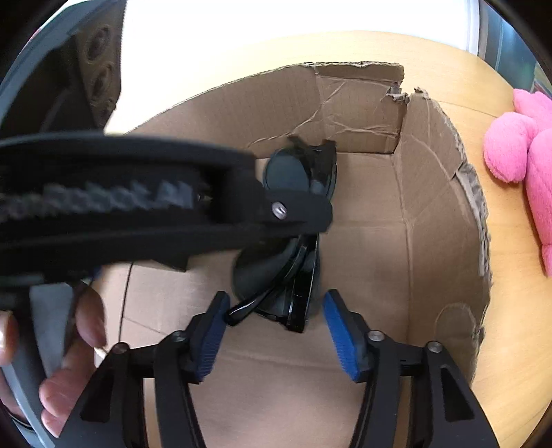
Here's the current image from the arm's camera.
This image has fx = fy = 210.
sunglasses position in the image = (293, 261)
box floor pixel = (365, 241)
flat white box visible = N.
